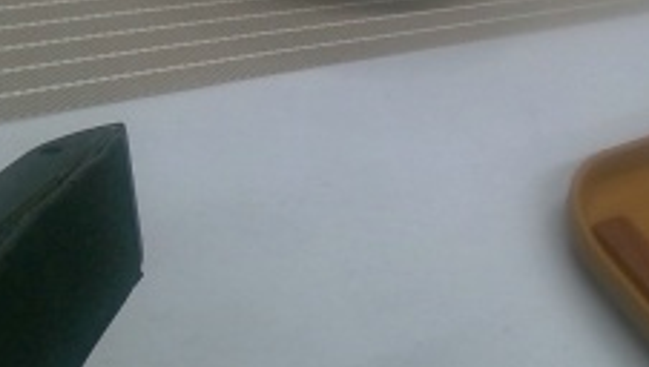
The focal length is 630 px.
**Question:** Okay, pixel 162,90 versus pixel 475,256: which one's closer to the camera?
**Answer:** pixel 475,256

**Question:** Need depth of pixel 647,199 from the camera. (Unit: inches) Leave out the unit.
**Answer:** 8.5

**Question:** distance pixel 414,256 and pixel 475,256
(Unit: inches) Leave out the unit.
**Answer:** 0.8

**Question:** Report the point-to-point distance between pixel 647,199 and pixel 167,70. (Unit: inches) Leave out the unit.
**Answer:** 7.0

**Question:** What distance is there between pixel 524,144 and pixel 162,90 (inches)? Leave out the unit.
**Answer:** 5.2

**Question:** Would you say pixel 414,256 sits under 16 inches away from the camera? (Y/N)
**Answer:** Y.

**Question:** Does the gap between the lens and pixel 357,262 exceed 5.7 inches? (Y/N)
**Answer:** Y.

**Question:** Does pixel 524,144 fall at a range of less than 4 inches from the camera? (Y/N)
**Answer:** N.

